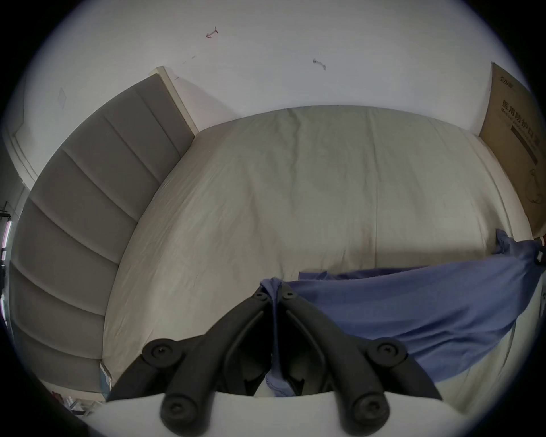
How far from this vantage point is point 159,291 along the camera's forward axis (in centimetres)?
24.1

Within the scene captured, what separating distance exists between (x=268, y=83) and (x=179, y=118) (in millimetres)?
389

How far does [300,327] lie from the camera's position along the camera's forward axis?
64 mm

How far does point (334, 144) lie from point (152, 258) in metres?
0.49

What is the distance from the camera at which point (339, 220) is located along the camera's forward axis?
0.779 ft

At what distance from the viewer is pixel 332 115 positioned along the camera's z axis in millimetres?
428

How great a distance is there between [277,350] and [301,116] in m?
0.57

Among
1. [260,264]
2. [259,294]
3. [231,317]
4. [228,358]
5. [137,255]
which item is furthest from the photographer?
[137,255]

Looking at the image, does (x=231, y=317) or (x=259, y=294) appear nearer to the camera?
(x=231, y=317)

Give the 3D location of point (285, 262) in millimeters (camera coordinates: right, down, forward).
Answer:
(18, 61, 223)

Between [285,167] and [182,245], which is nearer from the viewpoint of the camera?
[182,245]

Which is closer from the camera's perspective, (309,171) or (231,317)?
(231,317)

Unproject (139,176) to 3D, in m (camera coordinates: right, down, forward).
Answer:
(-0.426, -0.137, 0.391)

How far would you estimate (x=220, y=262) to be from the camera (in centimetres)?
24.7

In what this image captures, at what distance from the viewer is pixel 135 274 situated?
278 millimetres

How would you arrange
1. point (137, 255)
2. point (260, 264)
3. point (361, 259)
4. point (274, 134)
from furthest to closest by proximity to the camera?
point (274, 134) > point (137, 255) > point (260, 264) > point (361, 259)

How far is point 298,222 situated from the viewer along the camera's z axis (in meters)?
0.25

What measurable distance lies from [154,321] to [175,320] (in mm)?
60

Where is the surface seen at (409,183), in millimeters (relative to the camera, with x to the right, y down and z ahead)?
(264, -69, 237)

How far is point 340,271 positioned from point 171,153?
654 millimetres

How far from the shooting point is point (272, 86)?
0.47m

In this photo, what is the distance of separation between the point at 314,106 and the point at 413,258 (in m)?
0.57

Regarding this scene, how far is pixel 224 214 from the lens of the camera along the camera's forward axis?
301 mm
